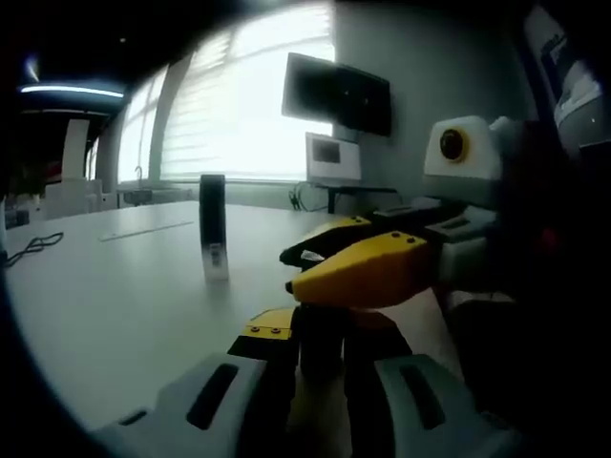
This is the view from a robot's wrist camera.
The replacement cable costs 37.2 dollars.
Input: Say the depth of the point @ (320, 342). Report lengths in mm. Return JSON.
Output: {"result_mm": 96}
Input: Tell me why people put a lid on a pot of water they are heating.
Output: A lid traps heat so the water boils faster.
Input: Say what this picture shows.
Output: Yellow-and-black robot gripper parts are seen close up over a pale table with a dark upright object on it, in a room with bright windows and a wall-mounted screen.
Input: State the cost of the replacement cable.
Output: The replacement cable costs 37.2 dollars.
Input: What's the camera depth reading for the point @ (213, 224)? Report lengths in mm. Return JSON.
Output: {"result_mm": 202}
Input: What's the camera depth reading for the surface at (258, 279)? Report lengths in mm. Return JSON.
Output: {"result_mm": 237}
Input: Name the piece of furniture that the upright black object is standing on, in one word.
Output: Table
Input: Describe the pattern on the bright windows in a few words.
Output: Horizontal stripes
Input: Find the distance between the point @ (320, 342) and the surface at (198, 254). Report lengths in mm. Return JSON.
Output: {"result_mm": 277}
